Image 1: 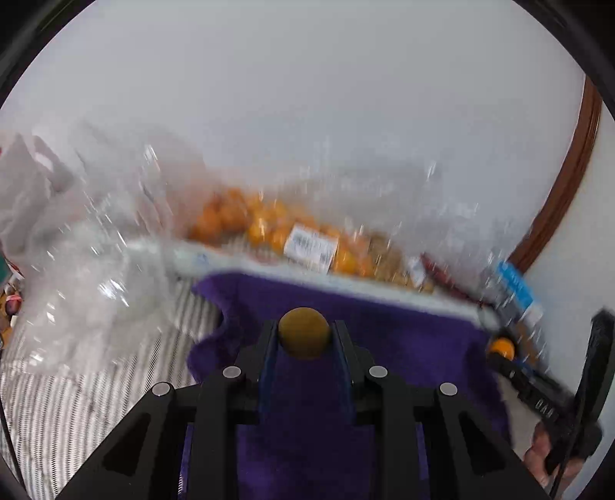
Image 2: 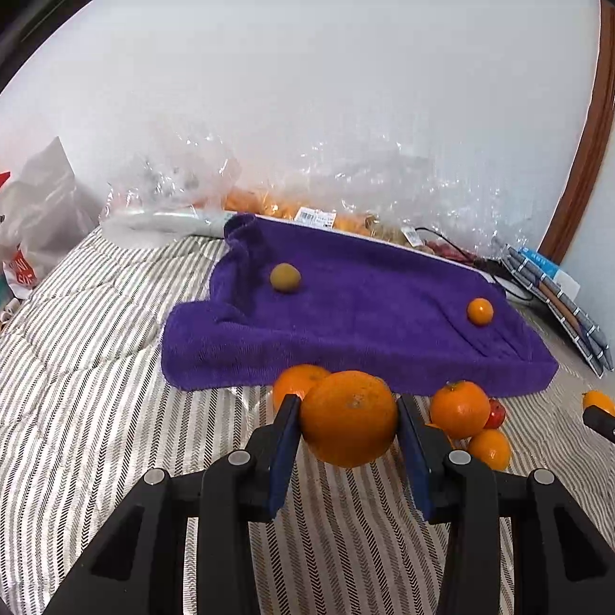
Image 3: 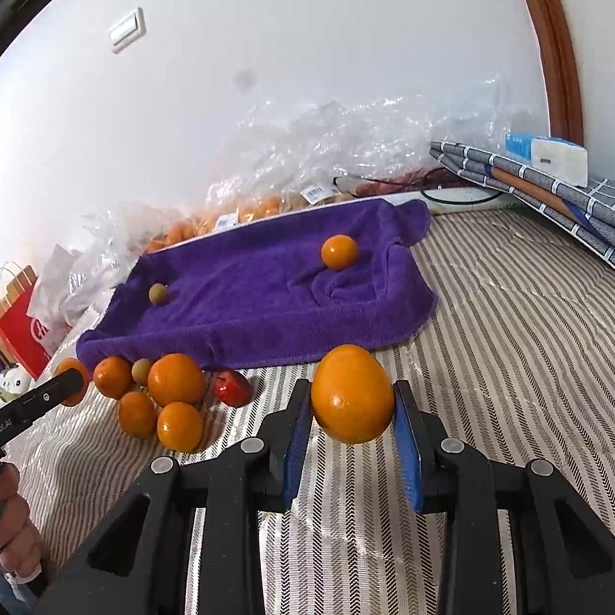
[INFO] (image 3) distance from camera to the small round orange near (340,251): 27.0 centimetres
